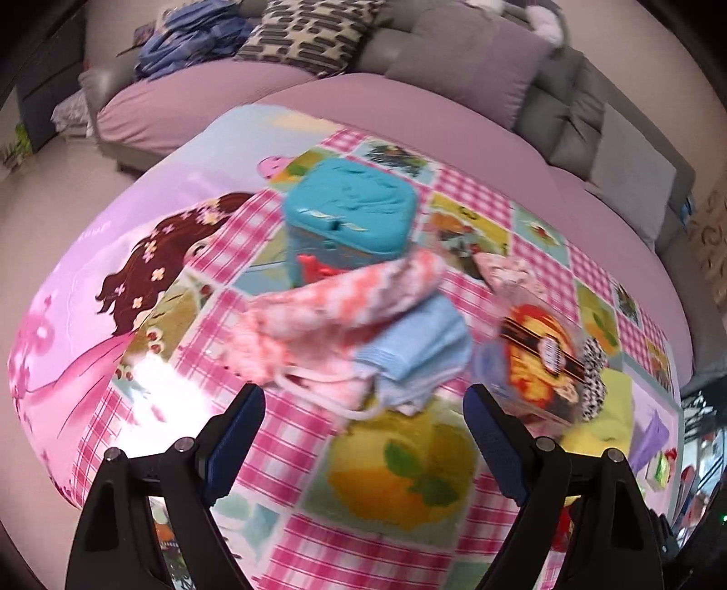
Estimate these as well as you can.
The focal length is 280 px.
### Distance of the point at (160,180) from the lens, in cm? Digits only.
24.5

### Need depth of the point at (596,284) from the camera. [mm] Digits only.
338

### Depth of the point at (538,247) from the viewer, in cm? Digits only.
33.2

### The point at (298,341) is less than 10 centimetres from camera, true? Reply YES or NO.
NO

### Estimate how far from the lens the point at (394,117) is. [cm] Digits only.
46.2

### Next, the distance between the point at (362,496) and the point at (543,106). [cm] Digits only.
109.9

